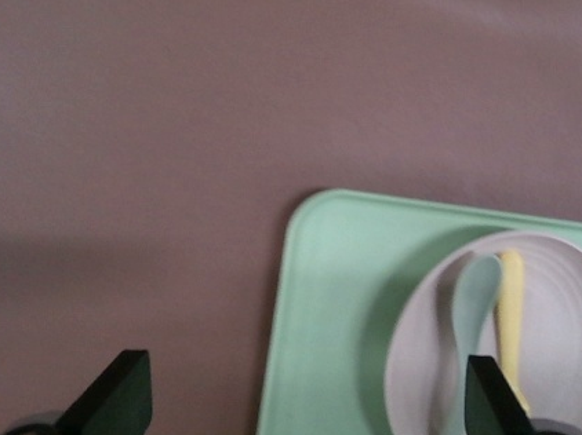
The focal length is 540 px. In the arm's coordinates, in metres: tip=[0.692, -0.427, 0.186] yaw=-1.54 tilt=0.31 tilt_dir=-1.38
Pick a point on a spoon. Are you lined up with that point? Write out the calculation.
Spoon: pixel (477, 287)
Spot straight below the gripper: (239, 270)
Error right in the image ≈ 0.159 m
Error up in the image ≈ -0.020 m
Image right, in the arm's axes = (cos(yaw), sin(yaw)) = (cos(-1.54), sin(-1.54)) = (0.031, -1.000)
Image up, in the arm's axes = (-sin(yaw), cos(yaw)) = (1.000, 0.031)
Move = error right * image right + error up * image up = 0.159 * (0.031, -1.000) + (-0.020) * (1.000, 0.031) = (-0.015, -0.160) m
New position = tip + move = (0.692, -0.427) + (-0.015, -0.160) = (0.677, -0.587) m
Distance to move = sqrt((-0.015)^2 + (-0.160)^2) = 0.161 m
Lined up (within 0.02 m)? 0.161 >= 0.02, so no
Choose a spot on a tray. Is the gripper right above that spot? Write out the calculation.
Tray: pixel (360, 248)
Spot straight below the gripper: (239, 270)
Error right in the image ≈ 0.080 m
Error up in the image ≈ 0.010 m
Image right, in the arm's axes = (cos(yaw), sin(yaw)) = (cos(-1.54), sin(-1.54)) = (0.031, -1.000)
Image up, in the arm's axes = (-sin(yaw), cos(yaw)) = (1.000, 0.031)
Move = error right * image right + error up * image up = 0.080 * (0.031, -1.000) + 0.010 * (1.000, 0.031) = (0.012, -0.080) m
New position = tip + move = (0.692, -0.427) + (0.012, -0.080) = (0.704, -0.507) m
Distance to move = sqrt(0.012^2 + (-0.080)^2) = 0.081 m
Lined up (within 0.02 m)? 0.081 >= 0.02, so no
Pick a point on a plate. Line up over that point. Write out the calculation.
Plate: pixel (573, 351)
Spot straight below the gripper: (239, 270)
Error right in the image ≈ 0.248 m
Error up in the image ≈ -0.081 m
Image right, in the arm's axes = (cos(yaw), sin(yaw)) = (cos(-1.54), sin(-1.54)) = (0.031, -1.000)
Image up, in the arm's axes = (-sin(yaw), cos(yaw)) = (1.000, 0.031)
Move = error right * image right + error up * image up = 0.248 * (0.031, -1.000) + (-0.081) * (1.000, 0.031) = (-0.073, -0.251) m
New position = tip + move = (0.692, -0.427) + (-0.073, -0.251) = (0.619, -0.678) m
Distance to move = sqrt((-0.073)^2 + (-0.251)^2) = 0.261 m
Lined up to begin with (within 0.02 m)? 0.261 >= 0.02, so no
